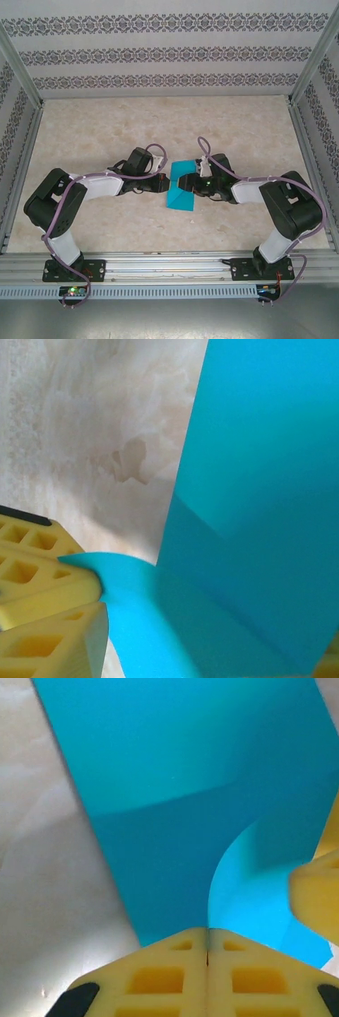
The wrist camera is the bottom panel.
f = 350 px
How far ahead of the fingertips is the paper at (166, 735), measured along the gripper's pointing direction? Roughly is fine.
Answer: 2 in
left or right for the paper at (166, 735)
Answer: left
